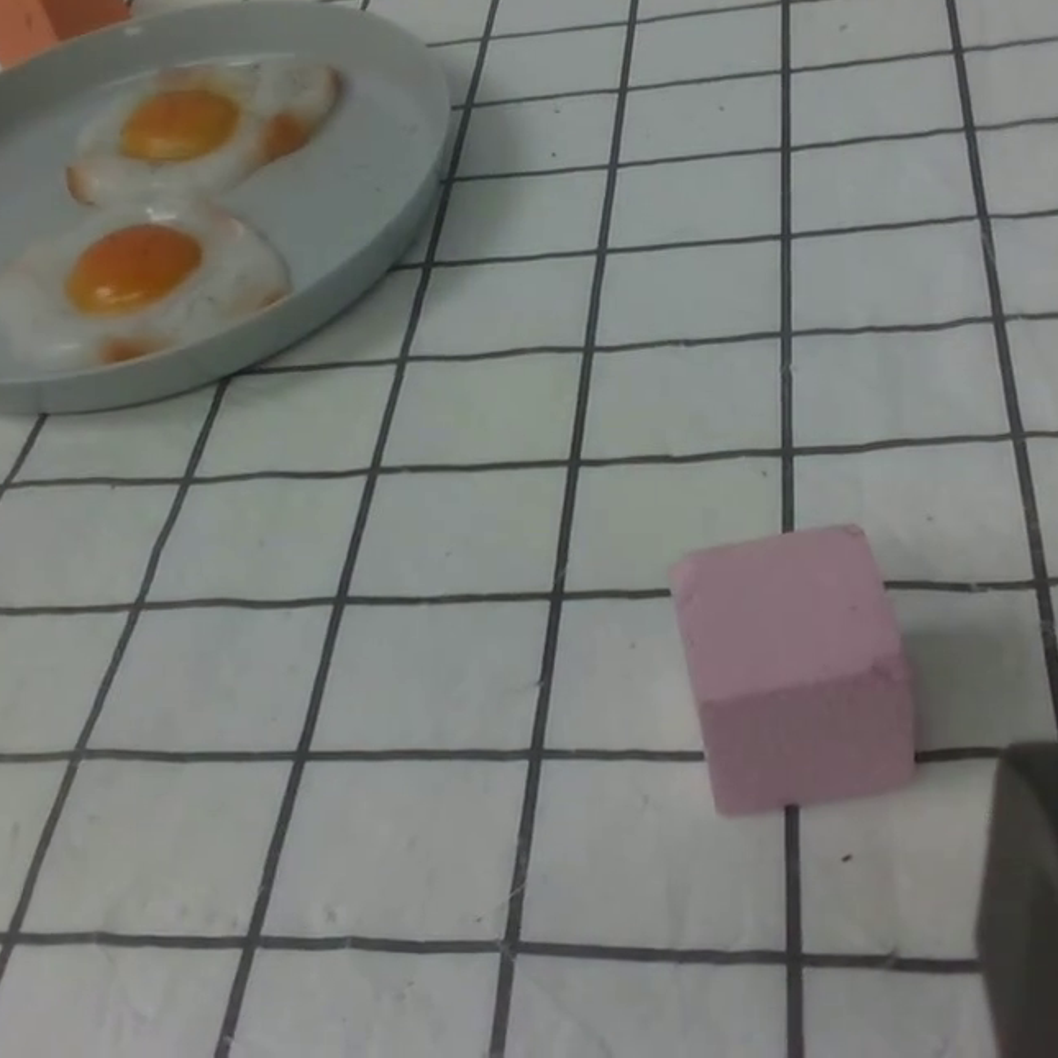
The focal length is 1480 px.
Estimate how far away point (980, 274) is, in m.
0.35
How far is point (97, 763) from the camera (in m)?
0.30
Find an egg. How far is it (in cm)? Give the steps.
Position in the image: (161, 268)
Opposite edges: (5, 336), (252, 230)
Size in the image = sqrt((252 - 5)**2 + (336 - 230)**2) = 269 px
True size ~ 7.3 cm
Distance from the camera = focal length * true size / size in the image = 1480 * 7.3 / 269 = 40.2 cm
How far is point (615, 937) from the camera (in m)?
0.26
